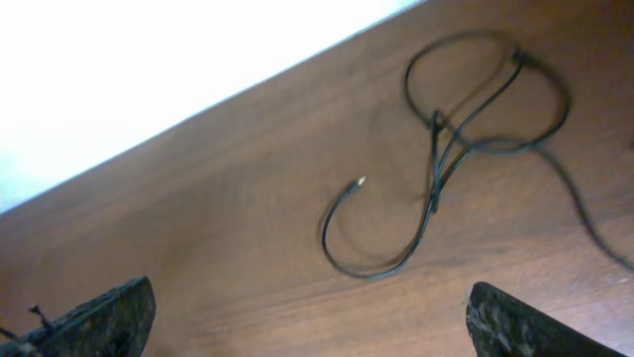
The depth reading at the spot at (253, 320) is 49 cm.
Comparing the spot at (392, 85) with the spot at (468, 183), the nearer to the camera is the spot at (468, 183).
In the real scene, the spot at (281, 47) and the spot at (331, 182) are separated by 26 cm, point to point.
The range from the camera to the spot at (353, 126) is 53 cm.
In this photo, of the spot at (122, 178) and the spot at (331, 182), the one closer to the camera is the spot at (331, 182).
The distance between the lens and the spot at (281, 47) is 57 cm.
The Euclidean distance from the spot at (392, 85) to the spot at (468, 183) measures 20 cm.
